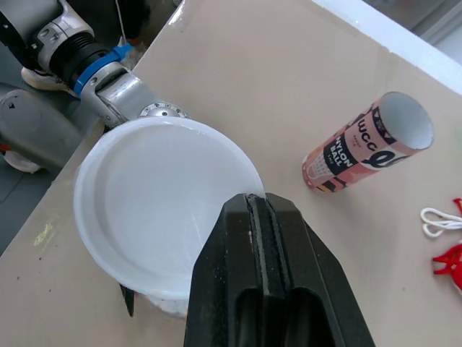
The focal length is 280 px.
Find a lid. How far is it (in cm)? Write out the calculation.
Position in the image: (158, 202)
Edges: (110, 275), (208, 126)
Apparent size = sqrt((208 - 110)**2 + (275 - 126)**2) = 178 px
Physical size ~ 6.5 cm
Depth = focal length * physical size / apparent size = 280 * 6.5 / 178 = 10.2 cm
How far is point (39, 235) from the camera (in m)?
0.276
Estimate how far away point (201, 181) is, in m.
0.111
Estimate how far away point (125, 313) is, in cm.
27.1
